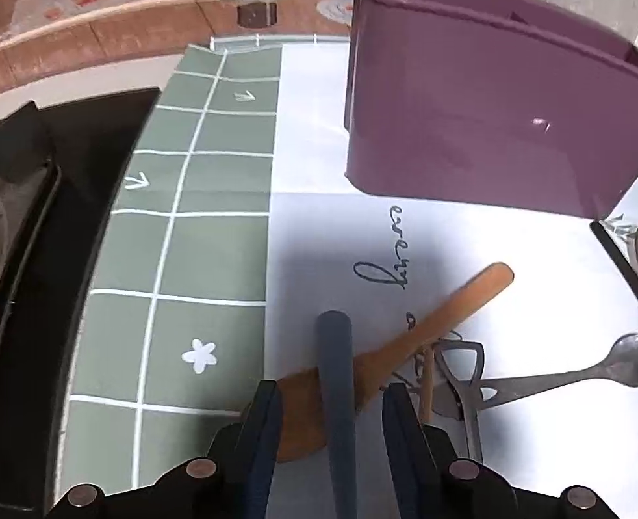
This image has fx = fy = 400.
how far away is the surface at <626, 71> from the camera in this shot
13.8 centimetres

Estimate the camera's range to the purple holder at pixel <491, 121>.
16.9 centimetres

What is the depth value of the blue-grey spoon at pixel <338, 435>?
13.2 centimetres

